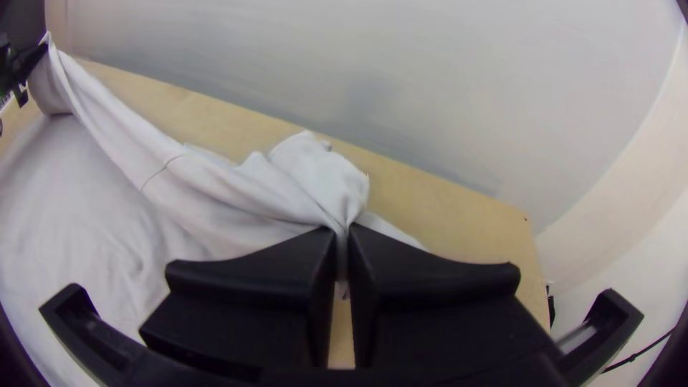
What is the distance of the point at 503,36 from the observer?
0.282m

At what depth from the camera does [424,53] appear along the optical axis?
1.108 feet

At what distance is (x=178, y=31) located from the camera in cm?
36.4

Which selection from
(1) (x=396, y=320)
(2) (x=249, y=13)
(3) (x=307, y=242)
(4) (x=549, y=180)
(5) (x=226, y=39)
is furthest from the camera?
(4) (x=549, y=180)

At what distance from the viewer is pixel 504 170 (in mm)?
446

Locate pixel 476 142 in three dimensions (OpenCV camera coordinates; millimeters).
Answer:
(251, -42, 419)

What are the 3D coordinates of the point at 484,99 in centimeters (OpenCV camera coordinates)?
(23.8, -11.1, 36.1)

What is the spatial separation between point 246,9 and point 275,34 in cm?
7.2

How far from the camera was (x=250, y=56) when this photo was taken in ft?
1.275

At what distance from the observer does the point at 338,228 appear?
99 mm

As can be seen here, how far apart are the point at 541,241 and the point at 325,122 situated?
772 millimetres

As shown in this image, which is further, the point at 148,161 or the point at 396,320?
the point at 148,161

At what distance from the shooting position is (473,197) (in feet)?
1.091

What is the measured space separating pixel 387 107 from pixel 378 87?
0.039m

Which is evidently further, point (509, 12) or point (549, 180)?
point (549, 180)

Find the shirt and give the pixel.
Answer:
(208, 196)

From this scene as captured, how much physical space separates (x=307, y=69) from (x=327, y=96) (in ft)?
0.195

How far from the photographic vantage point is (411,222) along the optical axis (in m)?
0.268
